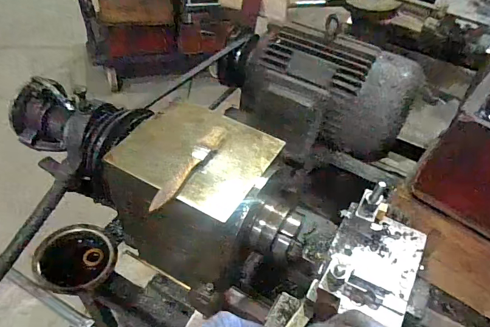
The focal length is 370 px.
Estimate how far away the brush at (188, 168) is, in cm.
42.5
